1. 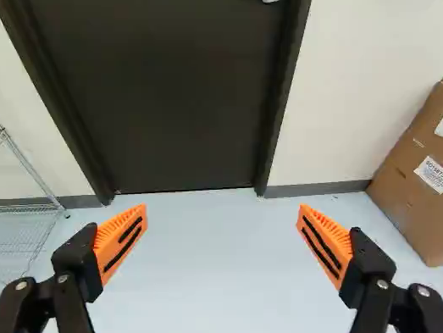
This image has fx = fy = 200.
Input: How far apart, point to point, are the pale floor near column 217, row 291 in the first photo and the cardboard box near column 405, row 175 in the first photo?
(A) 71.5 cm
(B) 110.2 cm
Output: B
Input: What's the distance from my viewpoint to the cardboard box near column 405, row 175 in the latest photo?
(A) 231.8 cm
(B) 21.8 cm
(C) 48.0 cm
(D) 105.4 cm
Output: D
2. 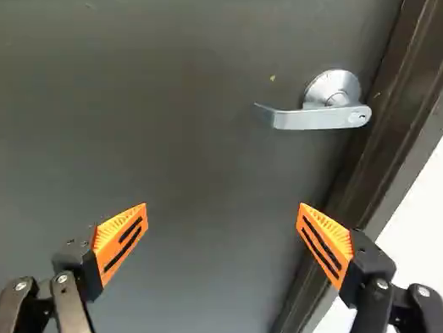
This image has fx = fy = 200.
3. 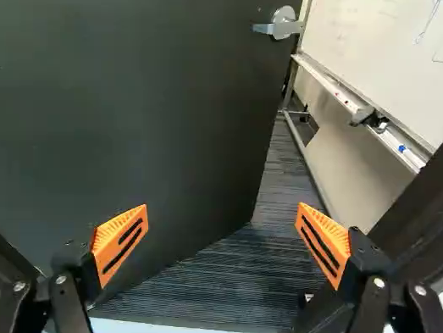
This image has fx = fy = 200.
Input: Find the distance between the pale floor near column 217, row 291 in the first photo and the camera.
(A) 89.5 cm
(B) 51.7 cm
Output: A
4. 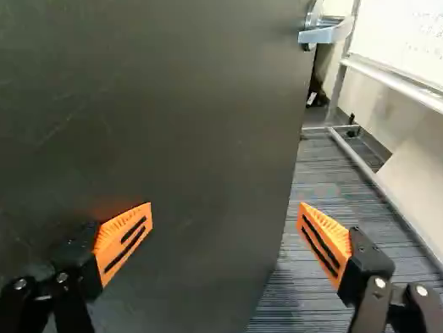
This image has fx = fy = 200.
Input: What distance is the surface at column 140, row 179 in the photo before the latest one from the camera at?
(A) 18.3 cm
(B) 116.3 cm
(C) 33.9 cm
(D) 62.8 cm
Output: D
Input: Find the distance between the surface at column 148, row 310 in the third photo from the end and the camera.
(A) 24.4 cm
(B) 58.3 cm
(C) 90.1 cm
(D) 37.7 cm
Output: B
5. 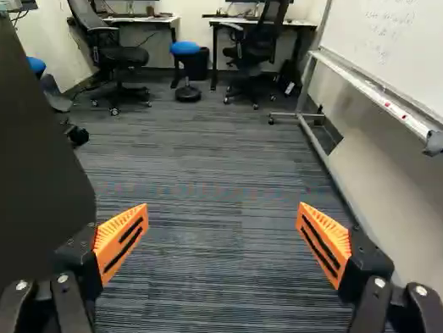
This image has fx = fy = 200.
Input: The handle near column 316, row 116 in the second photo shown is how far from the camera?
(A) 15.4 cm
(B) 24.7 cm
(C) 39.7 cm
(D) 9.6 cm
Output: B
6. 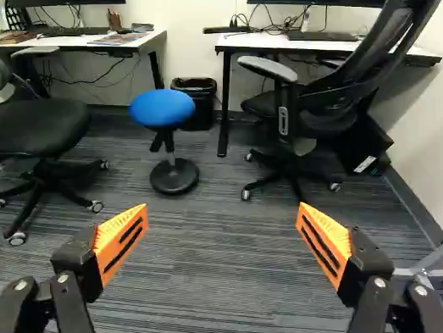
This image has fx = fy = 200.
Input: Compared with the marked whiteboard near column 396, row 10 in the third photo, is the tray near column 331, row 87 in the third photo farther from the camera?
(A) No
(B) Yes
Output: B
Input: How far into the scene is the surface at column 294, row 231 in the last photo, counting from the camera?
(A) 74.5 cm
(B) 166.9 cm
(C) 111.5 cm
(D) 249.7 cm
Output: C
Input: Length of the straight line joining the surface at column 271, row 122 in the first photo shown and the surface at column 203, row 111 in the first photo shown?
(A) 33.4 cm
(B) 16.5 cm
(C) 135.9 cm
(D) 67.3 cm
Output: A
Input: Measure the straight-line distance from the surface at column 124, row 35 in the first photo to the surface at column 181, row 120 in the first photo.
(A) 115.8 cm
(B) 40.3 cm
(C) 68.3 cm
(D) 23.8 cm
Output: B
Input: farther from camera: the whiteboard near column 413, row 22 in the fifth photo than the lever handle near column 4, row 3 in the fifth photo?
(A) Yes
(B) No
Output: A
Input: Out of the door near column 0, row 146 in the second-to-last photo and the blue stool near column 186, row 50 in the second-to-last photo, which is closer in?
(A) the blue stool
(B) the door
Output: B
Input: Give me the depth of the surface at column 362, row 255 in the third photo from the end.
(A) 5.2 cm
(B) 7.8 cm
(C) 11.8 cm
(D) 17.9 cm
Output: C
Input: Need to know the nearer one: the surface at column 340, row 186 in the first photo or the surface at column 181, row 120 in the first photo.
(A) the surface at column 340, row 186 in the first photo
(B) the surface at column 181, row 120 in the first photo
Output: B
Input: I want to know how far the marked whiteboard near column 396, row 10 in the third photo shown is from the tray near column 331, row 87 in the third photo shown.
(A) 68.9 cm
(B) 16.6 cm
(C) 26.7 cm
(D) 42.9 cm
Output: D
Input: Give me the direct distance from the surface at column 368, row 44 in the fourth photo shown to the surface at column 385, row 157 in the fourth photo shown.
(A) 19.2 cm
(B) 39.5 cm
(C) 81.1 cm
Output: C
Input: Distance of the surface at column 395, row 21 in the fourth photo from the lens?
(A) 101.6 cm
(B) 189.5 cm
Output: A
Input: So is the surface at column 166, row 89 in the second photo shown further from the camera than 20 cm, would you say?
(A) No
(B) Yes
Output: B
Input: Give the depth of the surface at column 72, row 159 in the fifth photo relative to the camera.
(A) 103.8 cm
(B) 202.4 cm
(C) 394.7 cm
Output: A
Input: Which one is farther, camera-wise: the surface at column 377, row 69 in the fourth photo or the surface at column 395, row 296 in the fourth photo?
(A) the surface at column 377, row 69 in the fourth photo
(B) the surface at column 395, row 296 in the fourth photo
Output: A
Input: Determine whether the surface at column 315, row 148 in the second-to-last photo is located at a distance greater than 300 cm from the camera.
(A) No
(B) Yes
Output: A
